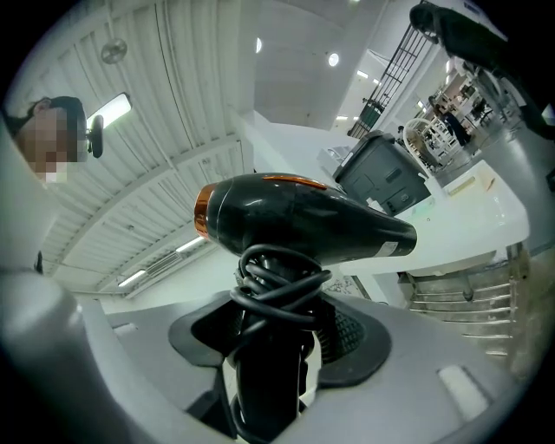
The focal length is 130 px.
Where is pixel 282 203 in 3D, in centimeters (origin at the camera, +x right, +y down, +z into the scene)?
(0.5, -1.5, 9.0)

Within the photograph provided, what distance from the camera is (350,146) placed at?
8.615ft

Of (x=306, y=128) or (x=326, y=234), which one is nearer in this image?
(x=326, y=234)

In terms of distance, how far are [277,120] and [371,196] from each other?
4415mm

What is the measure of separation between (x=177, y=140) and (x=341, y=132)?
588.3 centimetres

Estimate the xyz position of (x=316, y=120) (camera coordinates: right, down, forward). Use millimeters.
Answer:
(1669, -4208, 4374)

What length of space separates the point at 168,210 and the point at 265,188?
2949 mm

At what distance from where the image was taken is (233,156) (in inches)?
82.57

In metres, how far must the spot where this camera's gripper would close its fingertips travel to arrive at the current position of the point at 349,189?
1.134

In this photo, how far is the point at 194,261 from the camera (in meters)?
3.803

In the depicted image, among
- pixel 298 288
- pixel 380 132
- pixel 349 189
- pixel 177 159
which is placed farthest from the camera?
pixel 177 159

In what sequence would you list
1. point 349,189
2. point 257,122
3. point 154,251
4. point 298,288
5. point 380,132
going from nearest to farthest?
point 298,288, point 380,132, point 349,189, point 257,122, point 154,251

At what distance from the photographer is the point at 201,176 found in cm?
206.4

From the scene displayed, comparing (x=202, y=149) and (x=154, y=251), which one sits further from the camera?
(x=154, y=251)

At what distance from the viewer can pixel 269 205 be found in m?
0.091

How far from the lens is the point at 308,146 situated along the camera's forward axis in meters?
2.526

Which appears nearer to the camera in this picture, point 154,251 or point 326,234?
point 326,234

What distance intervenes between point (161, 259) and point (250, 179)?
464.0 cm

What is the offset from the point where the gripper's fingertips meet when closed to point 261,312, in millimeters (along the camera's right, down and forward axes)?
(-2, 3, -32)

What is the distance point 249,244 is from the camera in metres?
0.098

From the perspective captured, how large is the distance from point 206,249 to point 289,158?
4067 mm

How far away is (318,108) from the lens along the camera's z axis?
12.912ft

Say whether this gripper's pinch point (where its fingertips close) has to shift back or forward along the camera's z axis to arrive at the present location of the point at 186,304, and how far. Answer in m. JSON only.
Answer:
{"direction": "back", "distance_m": 0.040}

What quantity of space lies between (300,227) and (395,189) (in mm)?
1003

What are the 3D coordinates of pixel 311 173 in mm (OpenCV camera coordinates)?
(299, -422, 1028)

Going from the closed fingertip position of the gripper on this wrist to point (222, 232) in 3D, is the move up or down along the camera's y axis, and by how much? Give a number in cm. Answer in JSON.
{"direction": "up", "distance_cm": 4.7}

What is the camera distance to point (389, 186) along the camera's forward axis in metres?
0.702
